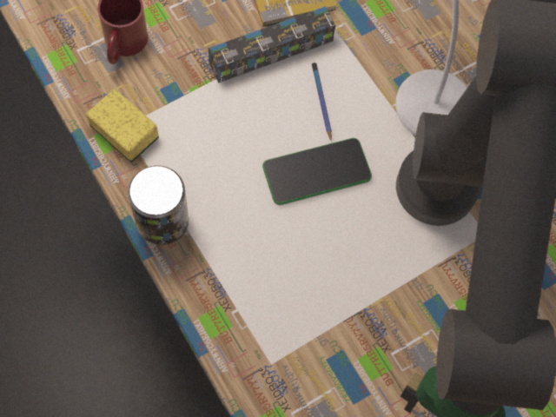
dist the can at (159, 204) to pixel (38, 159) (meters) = 1.1
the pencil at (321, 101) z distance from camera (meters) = 1.4
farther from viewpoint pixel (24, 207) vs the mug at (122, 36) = pixel (24, 207)
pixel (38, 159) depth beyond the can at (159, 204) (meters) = 1.0
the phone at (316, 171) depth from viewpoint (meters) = 1.4
